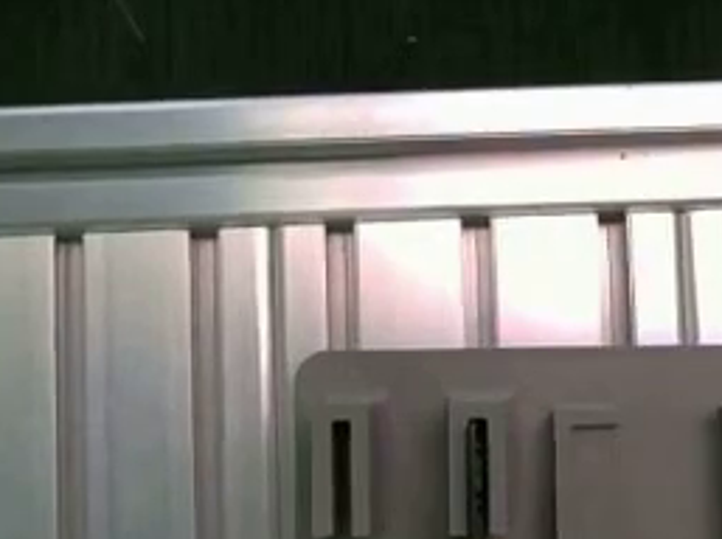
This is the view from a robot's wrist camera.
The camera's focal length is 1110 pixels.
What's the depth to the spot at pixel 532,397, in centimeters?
31
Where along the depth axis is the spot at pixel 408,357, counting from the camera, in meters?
0.32
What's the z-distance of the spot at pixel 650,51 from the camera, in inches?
45
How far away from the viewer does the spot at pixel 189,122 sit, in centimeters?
34
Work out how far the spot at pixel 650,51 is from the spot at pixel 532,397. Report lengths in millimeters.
918
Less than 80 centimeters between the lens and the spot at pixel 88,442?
Yes
